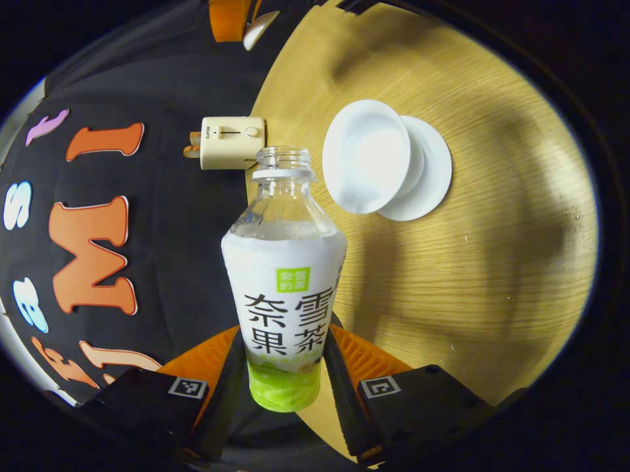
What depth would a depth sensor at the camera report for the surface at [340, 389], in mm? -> Approximately 70 mm.
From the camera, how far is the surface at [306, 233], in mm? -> Approximately 84 mm.
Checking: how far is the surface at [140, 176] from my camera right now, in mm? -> Approximately 417 mm.
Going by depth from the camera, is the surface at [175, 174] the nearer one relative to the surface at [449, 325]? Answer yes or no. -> No.
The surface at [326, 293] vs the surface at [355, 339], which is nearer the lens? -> The surface at [326, 293].
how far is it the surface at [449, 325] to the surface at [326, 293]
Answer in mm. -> Approximately 130 mm.
